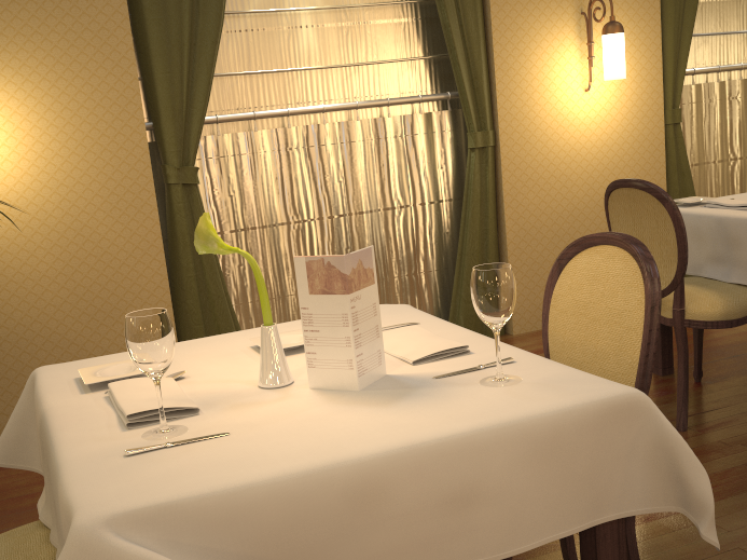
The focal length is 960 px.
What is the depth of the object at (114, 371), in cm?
218.8
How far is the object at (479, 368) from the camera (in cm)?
196.7
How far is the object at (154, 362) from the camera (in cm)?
174.2
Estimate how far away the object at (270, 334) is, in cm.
197.6
